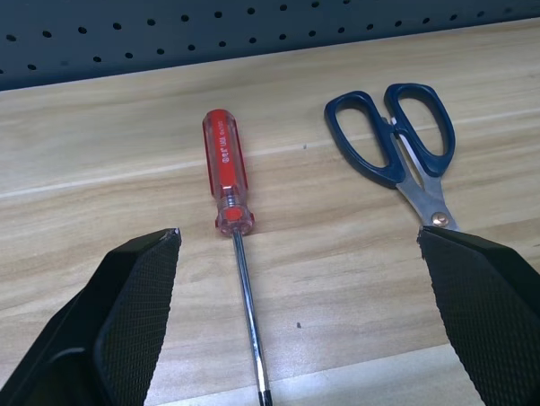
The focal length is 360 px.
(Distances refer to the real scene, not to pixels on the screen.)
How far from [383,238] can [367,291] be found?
35 millimetres

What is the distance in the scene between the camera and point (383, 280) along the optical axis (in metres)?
0.20

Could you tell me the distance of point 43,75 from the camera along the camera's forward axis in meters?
0.27

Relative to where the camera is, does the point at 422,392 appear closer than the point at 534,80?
Yes

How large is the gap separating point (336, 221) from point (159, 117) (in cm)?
14.9

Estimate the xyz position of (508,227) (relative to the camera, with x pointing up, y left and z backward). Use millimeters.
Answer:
(-15, -144, -211)

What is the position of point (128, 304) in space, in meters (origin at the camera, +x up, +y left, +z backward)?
(-0.020, 0.028, -0.069)

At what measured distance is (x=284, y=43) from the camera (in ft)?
0.93

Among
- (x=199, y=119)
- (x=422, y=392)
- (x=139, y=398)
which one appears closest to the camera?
(x=139, y=398)

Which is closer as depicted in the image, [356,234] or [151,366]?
[151,366]

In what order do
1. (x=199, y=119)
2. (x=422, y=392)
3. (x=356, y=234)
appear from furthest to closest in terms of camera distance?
1. (x=199, y=119)
2. (x=356, y=234)
3. (x=422, y=392)

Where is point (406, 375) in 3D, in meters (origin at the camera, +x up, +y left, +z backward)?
(-0.087, -0.069, -0.176)

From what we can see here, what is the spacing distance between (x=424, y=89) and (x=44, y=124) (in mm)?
280

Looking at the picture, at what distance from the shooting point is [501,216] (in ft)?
0.70

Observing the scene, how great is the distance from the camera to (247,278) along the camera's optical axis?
195 mm

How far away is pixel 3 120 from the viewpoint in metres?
0.26

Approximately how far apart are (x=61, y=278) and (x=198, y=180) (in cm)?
9.9

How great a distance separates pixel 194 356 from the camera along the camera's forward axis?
0.603 feet

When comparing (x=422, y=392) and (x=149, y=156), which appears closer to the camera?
(x=422, y=392)

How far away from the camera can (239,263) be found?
19.8cm

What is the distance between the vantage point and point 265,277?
203mm

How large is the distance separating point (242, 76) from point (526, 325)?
256mm

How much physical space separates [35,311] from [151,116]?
0.15 meters
